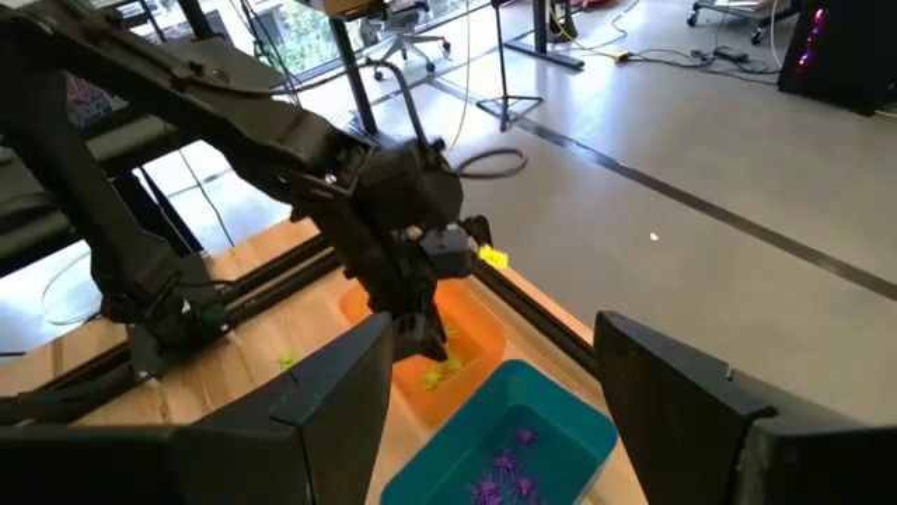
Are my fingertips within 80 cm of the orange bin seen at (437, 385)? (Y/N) Y.
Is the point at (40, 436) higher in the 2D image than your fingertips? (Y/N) N.
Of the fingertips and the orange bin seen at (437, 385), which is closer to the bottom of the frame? The orange bin seen at (437, 385).
